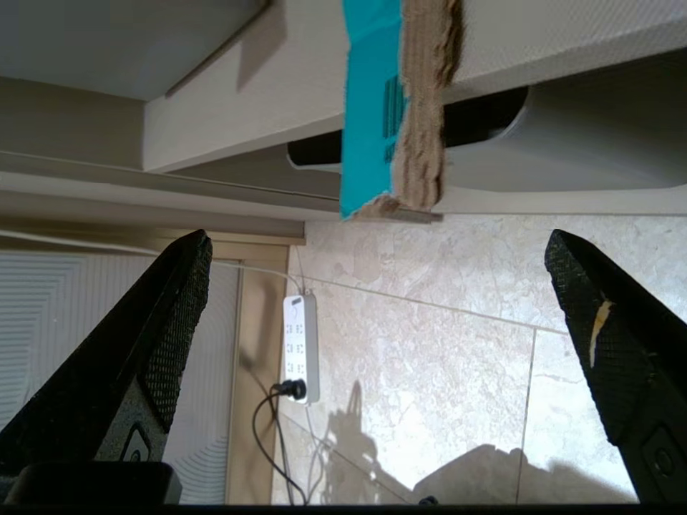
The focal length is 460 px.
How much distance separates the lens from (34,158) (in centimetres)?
39.5

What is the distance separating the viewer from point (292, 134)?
230 mm

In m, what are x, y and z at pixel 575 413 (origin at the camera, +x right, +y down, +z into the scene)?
(0.276, 0.187, 0.555)

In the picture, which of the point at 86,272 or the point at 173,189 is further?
the point at 86,272

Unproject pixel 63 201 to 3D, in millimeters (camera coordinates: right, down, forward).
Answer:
(-450, -90, 740)

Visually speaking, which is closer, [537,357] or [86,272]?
[537,357]

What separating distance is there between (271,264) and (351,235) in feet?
0.88

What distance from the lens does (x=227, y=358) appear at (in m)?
1.08

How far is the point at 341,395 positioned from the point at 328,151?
0.64 metres

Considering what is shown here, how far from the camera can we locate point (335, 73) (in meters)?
0.19

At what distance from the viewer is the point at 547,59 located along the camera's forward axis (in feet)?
0.39

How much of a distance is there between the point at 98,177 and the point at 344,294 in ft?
1.89

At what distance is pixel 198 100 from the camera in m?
0.32

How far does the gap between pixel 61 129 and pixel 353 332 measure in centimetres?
62.6

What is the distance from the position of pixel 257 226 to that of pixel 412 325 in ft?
1.35

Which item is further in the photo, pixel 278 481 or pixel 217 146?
pixel 278 481

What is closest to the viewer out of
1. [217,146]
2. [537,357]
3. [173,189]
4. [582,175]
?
[217,146]

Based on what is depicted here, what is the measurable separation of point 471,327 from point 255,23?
0.54 meters

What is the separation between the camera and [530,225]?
0.61 m

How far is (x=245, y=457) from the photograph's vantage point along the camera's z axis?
1.13 metres

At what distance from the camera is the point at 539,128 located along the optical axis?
25.1cm

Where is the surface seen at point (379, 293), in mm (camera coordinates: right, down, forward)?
(64, 66, 851)

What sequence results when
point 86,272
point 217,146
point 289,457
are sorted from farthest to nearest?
1. point 289,457
2. point 86,272
3. point 217,146
